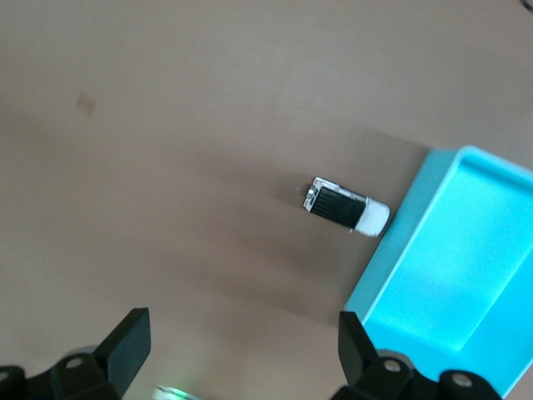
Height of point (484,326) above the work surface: 17 mm
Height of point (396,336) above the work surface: 18 mm
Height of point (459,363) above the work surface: 29 mm
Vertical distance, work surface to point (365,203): 44 mm
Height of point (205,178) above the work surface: 0 mm
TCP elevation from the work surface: 354 mm
